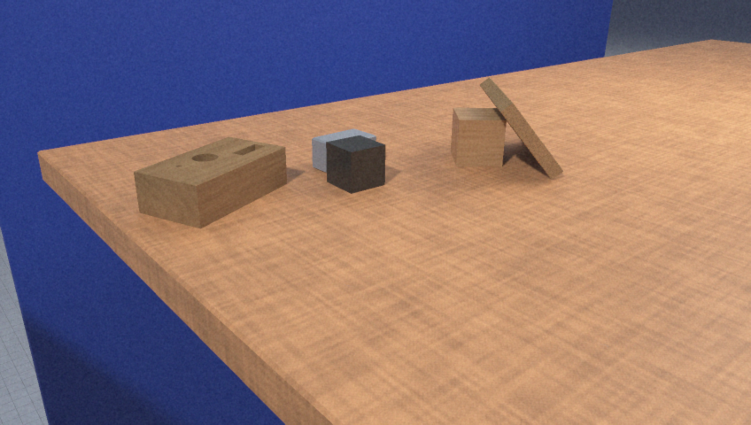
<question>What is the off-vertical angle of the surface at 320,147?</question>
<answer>About 1°</answer>
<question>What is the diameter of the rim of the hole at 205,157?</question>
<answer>About 1.9 centimetres</answer>
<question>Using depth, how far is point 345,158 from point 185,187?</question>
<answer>About 12.4 centimetres</answer>
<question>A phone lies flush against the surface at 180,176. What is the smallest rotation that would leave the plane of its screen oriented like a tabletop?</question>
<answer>About 1°</answer>
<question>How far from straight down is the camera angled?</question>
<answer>About 67°</answer>
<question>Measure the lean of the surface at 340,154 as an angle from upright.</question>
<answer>About 0°</answer>
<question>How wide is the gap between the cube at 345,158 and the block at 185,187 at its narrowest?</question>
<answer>About 3.2 centimetres</answer>
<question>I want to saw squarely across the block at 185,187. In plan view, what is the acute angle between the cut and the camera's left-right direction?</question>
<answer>About 27°</answer>
